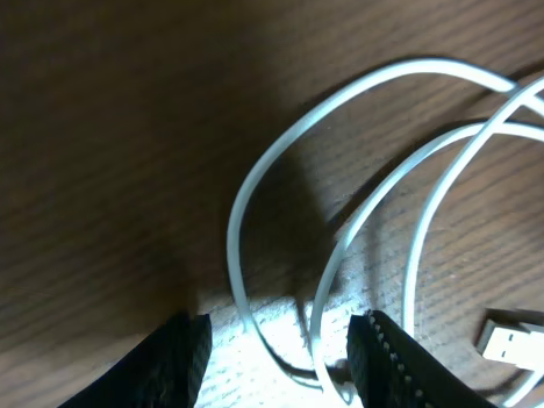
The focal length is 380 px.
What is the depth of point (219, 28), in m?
0.086
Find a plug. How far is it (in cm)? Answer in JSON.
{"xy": [529, 345], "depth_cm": 11.9}
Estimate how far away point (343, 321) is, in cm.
11.0
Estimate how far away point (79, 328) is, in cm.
9.5
